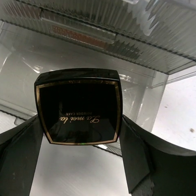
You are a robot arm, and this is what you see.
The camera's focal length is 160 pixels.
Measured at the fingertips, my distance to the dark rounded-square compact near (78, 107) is 2.6 centimetres.
